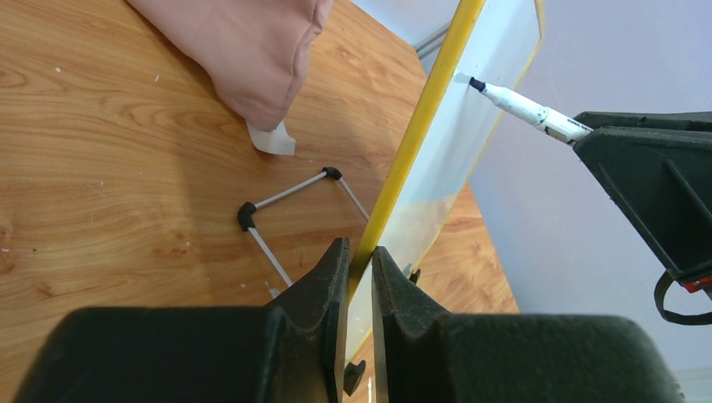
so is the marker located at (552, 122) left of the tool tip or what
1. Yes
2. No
2

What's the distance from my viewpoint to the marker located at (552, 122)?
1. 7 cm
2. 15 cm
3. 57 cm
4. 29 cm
2

